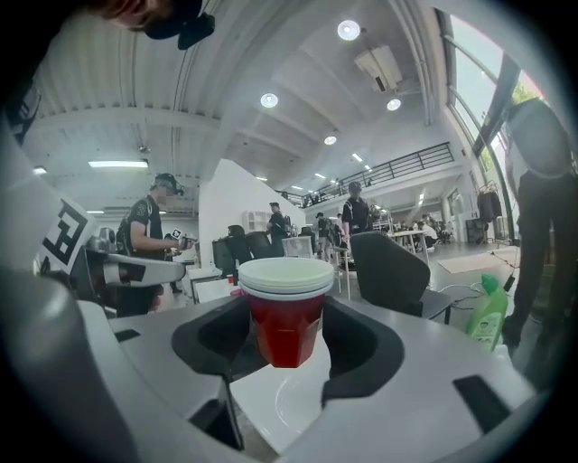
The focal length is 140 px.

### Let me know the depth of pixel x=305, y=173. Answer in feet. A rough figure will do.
23 feet

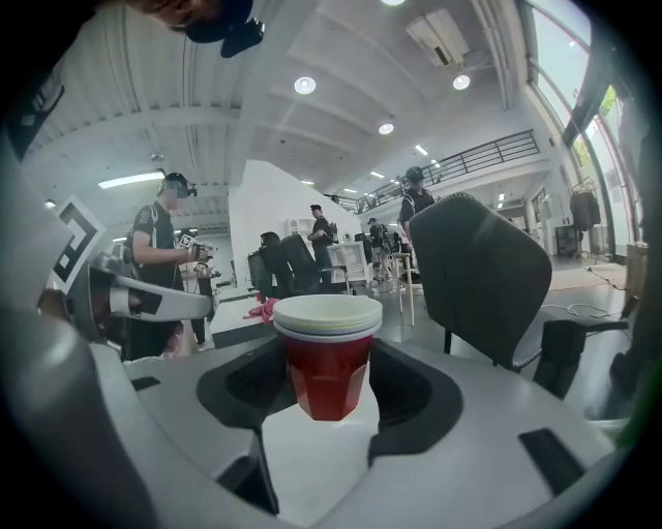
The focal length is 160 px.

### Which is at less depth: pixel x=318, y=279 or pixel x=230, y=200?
pixel x=318, y=279

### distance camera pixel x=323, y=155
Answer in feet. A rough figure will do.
20 feet

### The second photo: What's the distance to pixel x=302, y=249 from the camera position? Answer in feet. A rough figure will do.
4 feet

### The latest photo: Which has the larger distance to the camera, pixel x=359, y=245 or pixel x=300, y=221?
pixel x=300, y=221

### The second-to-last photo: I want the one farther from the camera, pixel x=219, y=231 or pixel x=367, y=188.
pixel x=367, y=188

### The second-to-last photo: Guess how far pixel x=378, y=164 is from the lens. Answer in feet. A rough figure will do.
15 feet

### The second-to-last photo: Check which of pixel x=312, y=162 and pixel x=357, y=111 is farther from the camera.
pixel x=312, y=162

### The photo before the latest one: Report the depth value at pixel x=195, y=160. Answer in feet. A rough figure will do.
7 feet

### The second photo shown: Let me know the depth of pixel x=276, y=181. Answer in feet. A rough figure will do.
12 feet

